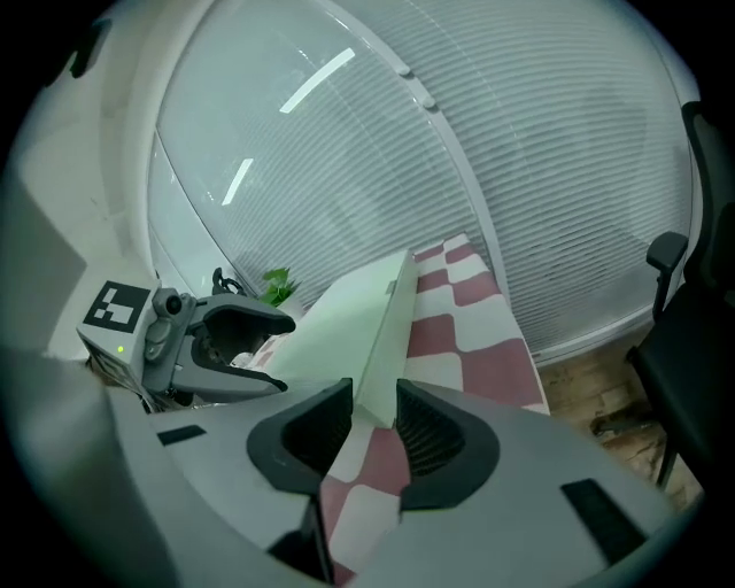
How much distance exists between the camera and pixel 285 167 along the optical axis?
0.479 m

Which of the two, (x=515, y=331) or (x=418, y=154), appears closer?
(x=515, y=331)

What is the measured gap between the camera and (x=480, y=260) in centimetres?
27.6

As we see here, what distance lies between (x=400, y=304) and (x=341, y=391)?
15.5cm

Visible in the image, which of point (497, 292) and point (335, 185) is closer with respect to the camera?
point (497, 292)

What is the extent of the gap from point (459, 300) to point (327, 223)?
1.646 ft

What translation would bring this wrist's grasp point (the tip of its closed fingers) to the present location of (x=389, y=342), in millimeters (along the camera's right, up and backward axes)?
(29, 1, -73)

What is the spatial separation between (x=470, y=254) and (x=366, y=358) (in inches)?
11.54

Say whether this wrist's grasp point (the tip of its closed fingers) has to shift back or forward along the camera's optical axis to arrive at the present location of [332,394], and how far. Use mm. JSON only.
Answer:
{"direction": "back", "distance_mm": 21}

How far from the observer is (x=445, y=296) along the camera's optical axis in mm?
256

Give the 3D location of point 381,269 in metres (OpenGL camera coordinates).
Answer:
(0.024, 0.045, -0.316)

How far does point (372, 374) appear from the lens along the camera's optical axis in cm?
14.6

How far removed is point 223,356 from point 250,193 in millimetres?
697

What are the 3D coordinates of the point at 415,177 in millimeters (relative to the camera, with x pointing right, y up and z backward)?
(127, 319, -415)

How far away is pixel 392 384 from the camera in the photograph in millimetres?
163

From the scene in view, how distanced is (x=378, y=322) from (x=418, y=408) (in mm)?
104

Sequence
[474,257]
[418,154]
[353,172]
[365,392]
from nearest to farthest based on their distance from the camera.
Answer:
1. [365,392]
2. [474,257]
3. [418,154]
4. [353,172]

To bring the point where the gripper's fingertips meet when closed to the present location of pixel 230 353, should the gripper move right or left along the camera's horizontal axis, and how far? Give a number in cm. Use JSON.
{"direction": "left", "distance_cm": 16.0}

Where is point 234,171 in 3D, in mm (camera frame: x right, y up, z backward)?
(-551, 503, -518)

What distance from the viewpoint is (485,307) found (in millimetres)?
191

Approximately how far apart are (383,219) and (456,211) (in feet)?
0.716

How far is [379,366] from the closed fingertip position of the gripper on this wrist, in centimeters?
5.3

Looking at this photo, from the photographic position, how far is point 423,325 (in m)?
0.234

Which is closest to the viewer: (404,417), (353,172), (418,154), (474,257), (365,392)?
(404,417)

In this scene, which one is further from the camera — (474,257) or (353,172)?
(353,172)

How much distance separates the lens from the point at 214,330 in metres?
0.146

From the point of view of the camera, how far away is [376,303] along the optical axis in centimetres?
21.3
